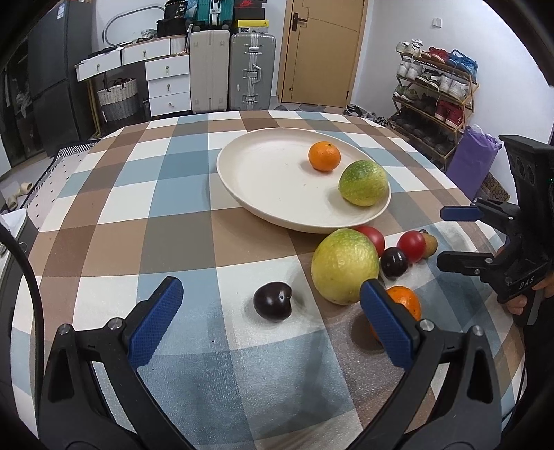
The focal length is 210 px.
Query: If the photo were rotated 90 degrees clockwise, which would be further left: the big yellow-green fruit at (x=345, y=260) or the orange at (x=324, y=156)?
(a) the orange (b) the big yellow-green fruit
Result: b
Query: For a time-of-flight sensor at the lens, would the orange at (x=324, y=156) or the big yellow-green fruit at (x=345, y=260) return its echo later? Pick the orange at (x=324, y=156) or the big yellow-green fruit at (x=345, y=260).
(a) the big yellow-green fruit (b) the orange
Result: b
